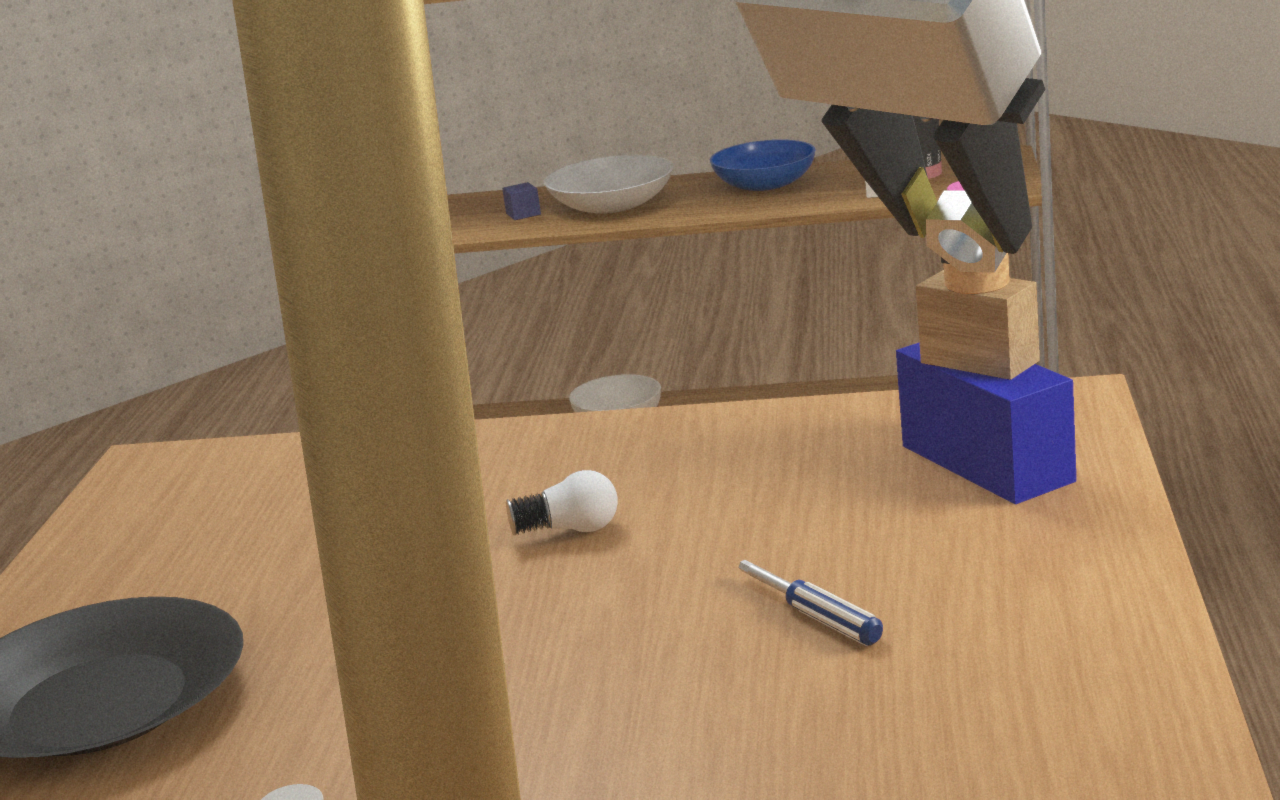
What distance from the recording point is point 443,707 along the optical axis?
1.924 feet

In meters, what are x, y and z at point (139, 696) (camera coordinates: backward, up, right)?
(-1.140, -0.178, -0.301)

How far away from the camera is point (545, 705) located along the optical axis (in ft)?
3.551

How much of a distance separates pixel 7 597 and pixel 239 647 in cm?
24.7

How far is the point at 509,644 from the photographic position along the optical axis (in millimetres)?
1153

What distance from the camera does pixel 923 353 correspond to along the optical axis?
1287 millimetres

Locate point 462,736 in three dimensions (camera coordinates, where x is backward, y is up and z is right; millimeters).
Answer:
(-592, -105, -55)

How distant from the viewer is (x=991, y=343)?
1246mm

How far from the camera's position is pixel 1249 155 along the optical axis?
14.246 feet

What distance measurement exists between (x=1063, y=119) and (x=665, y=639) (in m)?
3.918

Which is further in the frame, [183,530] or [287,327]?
[183,530]

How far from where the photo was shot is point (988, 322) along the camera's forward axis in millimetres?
1241

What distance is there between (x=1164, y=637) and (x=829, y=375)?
7.743 ft

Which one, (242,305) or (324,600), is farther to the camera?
(242,305)

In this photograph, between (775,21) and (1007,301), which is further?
(1007,301)

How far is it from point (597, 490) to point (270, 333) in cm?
275.0

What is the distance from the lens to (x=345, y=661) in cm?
59.0

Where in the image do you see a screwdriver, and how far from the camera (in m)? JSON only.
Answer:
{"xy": [822, 606], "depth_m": 1.119}
